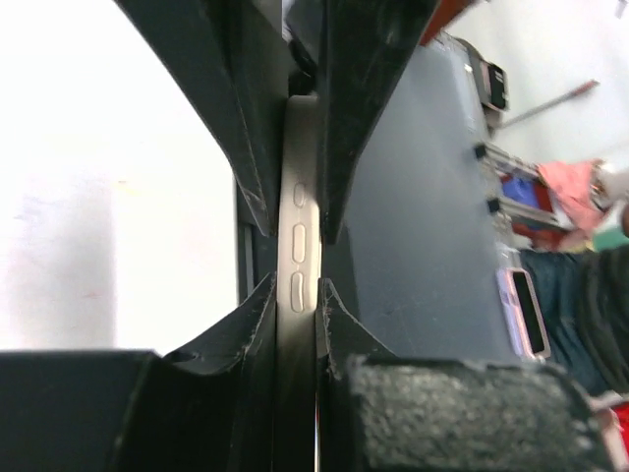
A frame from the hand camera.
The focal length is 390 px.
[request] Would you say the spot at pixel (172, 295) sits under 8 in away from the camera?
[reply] no
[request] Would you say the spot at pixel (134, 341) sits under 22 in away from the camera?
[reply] yes
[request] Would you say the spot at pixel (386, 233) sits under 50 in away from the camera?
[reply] yes
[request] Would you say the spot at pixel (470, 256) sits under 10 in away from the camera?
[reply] no
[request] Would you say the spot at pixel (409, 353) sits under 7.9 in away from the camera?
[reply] no
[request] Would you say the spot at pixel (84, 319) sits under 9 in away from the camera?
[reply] no
